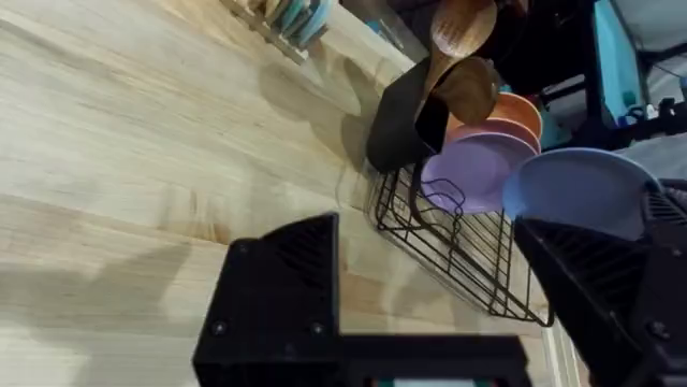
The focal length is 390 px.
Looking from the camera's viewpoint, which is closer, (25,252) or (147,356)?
(25,252)

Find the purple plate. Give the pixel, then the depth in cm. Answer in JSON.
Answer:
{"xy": [479, 176], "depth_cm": 63.5}

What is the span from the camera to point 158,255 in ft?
1.18

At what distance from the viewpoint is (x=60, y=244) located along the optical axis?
31.4 cm

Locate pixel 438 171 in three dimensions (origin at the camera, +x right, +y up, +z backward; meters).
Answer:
(0.156, 0.042, -0.623)

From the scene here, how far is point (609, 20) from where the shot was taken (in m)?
2.35

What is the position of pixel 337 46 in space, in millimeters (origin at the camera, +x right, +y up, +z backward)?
(-4, 230, -597)

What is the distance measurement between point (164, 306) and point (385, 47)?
0.54 m

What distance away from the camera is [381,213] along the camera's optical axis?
0.58 m

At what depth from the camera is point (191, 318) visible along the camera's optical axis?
0.37 metres

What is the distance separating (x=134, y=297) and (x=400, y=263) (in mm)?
363

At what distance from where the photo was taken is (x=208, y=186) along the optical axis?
40.8 centimetres

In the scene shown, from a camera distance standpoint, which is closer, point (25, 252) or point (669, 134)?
point (25, 252)

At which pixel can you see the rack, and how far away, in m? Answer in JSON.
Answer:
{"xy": [456, 263], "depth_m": 0.679}

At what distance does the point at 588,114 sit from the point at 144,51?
2.04 metres

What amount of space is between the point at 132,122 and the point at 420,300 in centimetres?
45.1

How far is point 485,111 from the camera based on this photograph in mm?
385

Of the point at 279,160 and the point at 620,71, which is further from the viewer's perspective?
the point at 620,71

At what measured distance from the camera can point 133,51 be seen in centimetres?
38.7
